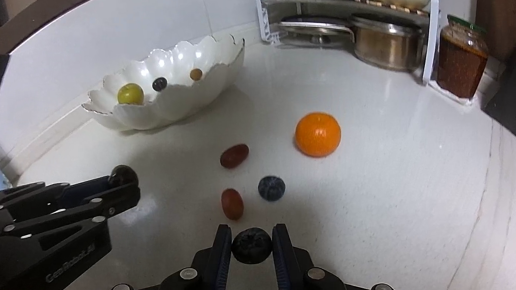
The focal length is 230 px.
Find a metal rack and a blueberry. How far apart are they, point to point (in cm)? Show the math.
Metal rack: pixel (351, 6), depth: about 30.0 cm
Blueberry: pixel (251, 245), depth: about 11.0 cm
Difference across the image: about 37.9 cm
Depth difference = 30.0 - 11.0 = 19.0 cm
Straight-line distance = sqrt(difference across the image^2 + depth difference^2) = sqrt(37.9^2 + 19.0^2) = 42.4 cm
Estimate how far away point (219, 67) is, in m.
0.250
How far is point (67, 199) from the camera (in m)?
0.124
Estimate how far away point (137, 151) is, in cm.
27.5
